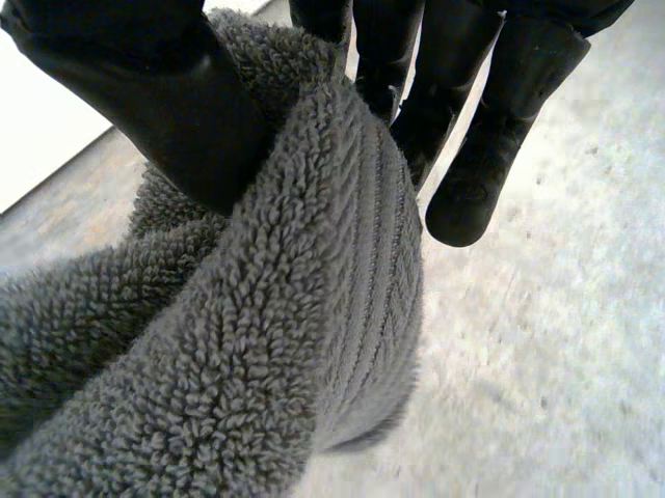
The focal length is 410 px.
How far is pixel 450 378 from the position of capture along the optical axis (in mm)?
586

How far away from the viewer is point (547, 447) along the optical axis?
1.759 ft

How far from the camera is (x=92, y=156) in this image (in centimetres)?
82.6

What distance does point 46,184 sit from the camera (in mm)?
799

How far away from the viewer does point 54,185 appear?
796mm

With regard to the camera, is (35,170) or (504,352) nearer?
(504,352)

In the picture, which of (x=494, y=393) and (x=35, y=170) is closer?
(x=494, y=393)

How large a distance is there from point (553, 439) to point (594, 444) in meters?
0.05

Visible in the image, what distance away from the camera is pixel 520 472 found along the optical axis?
0.53m

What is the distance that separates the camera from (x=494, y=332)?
2.017 ft

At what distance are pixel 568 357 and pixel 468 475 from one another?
0.23 m

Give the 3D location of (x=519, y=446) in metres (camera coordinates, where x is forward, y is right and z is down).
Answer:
(0.540, 0.253, 0.268)

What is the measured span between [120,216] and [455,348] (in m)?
0.63

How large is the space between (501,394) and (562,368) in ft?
0.33

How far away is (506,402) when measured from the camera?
22.30 inches

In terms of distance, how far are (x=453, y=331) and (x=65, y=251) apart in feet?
2.21

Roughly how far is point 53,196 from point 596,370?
975mm

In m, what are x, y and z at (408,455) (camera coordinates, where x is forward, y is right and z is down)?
(0.543, 0.107, 0.281)

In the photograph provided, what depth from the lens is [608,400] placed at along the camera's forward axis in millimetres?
559

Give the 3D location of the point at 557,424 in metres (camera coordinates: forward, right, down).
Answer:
(0.548, 0.309, 0.243)
